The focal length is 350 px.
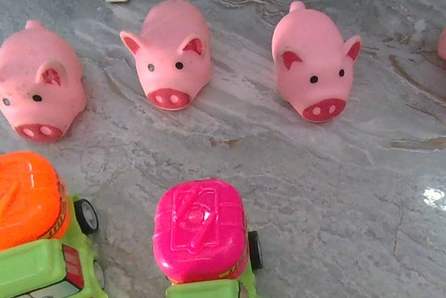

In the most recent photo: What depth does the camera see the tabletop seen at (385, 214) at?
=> about 12.9 centimeters
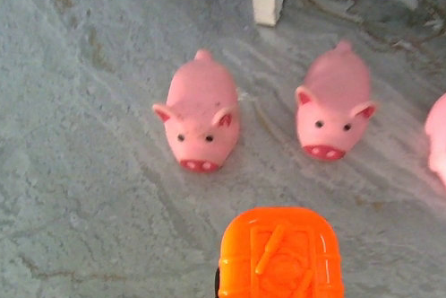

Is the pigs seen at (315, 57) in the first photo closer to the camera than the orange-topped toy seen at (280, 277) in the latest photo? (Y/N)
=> N
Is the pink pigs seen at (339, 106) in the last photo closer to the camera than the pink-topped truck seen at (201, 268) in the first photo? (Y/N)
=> N
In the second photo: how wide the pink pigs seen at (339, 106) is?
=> about 3.2 centimeters
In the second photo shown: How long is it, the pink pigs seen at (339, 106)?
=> about 4.5 centimeters
